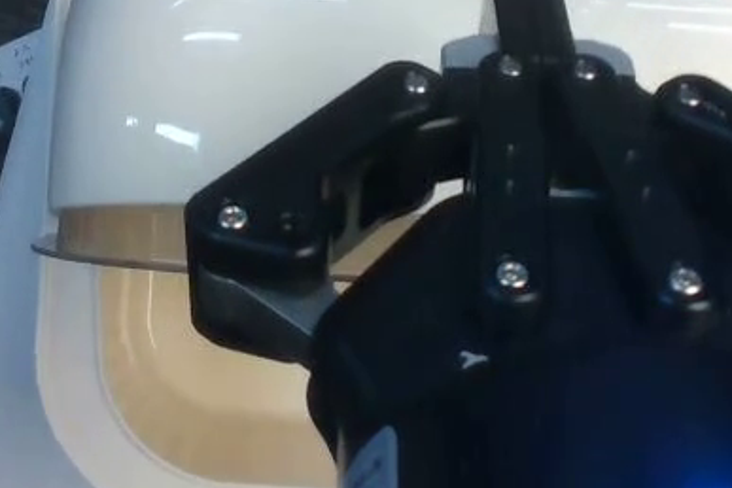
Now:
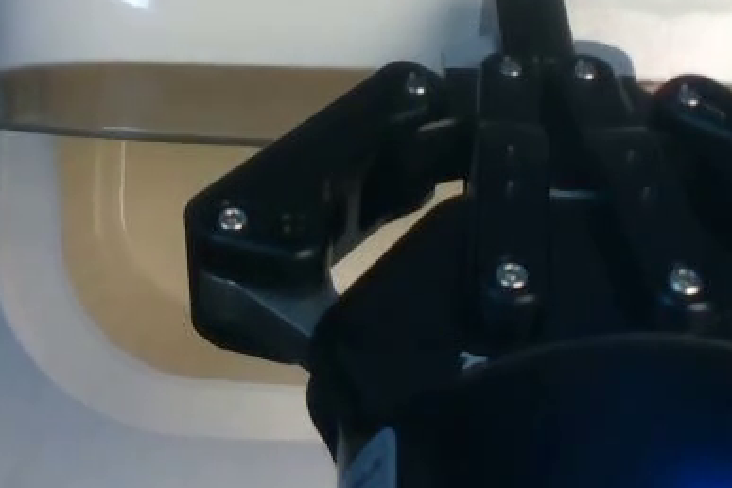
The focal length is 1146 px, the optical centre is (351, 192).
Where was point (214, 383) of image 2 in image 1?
[239, 487]
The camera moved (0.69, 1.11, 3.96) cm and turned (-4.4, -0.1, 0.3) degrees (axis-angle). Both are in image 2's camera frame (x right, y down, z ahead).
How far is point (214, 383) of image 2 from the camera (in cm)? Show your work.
Same point in image 1: (239, 487)
Lens distortion: small
Without the rotation = (239, 487) rotated by (4.4, 0.1, -0.3) degrees = (244, 395)
Shift in x = 244 - 214 = 30 px
Pixels from centre = 244 - 351 = -107 px
Depth = (focal length * move right - pixels from centre * move ahead) / shift = (1146 * 0.69 - (-107) * 3.96) / 30 = (790.74 - (-423.72)) / 30 = 1214.46 / 30 = 40.5 cm
